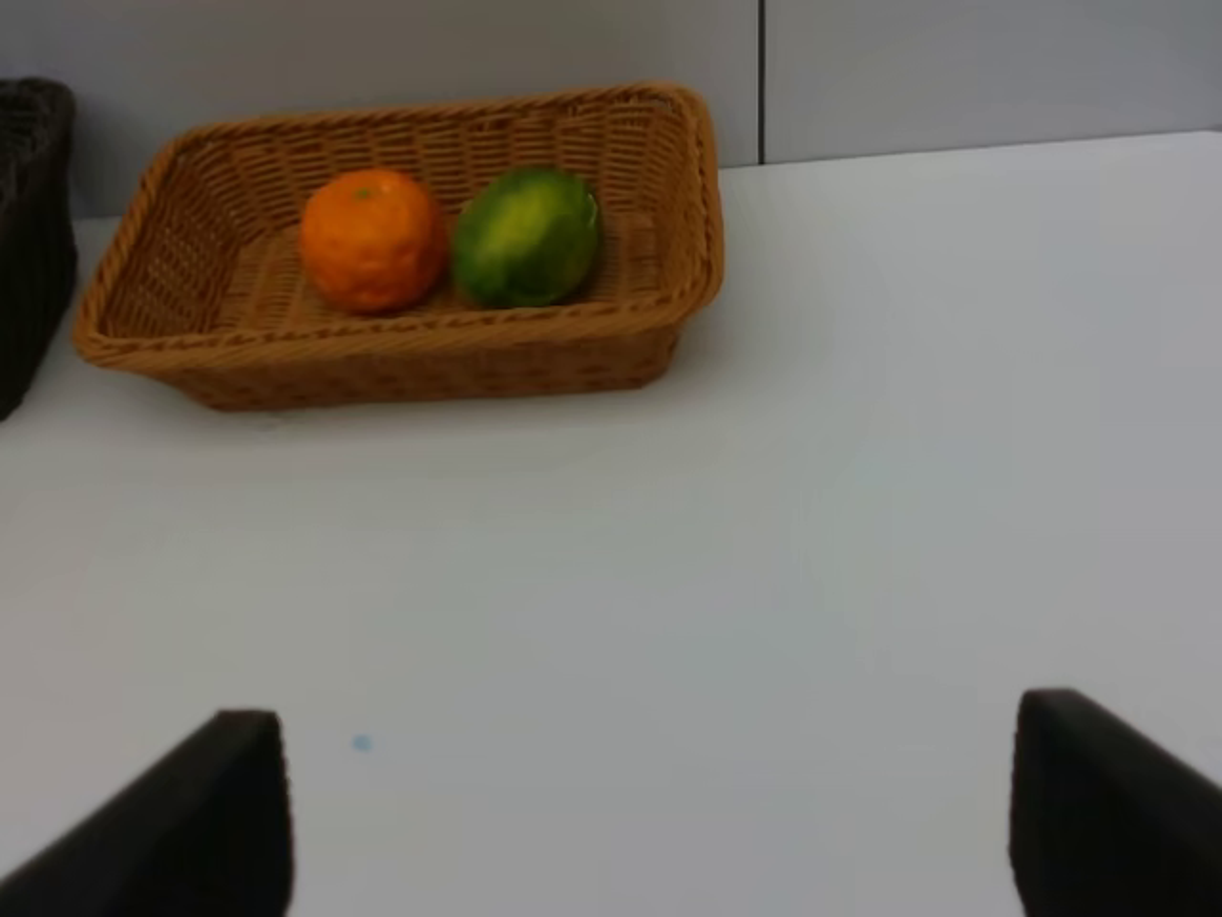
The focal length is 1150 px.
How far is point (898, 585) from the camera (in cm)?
45.3
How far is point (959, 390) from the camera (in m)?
0.522
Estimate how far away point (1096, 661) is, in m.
0.420
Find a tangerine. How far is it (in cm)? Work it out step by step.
Location: (373, 239)
Edges: (298, 241), (445, 241)
Size in pixels = 445 - 298 = 147 px
True size ≈ 6.9 cm
Depth = focal length * true size / size in pixels = 1150 * 6.9 / 147 = 54.0 cm
